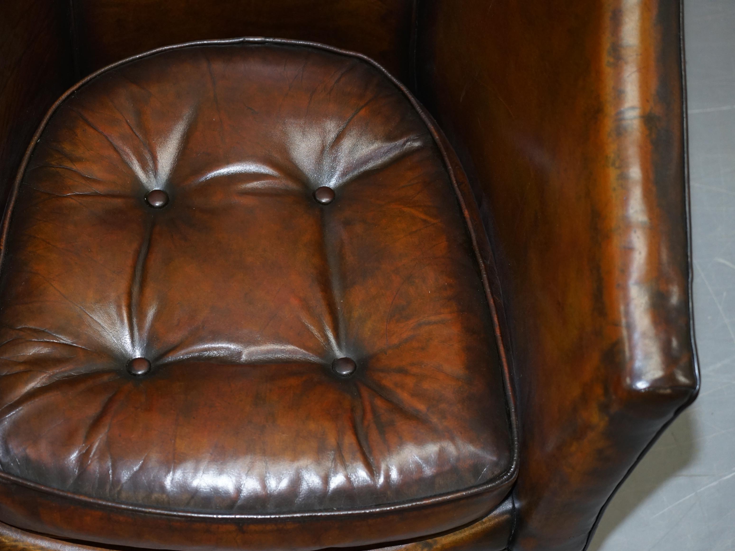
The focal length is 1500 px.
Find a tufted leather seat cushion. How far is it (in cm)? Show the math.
Location: (239, 314)
Edge pixels: (0, 255), (503, 381)
Size in the image = √((503 − 0)² + (381 − 255)²) = 519 px
True size ≈ 49.0 cm
Depth = focal length × true size ÷ size in the image = 1500 × 49.0 ÷ 519 = 141.6 cm
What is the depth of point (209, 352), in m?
1.408
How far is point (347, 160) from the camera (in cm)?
153.3
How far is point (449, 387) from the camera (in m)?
1.368
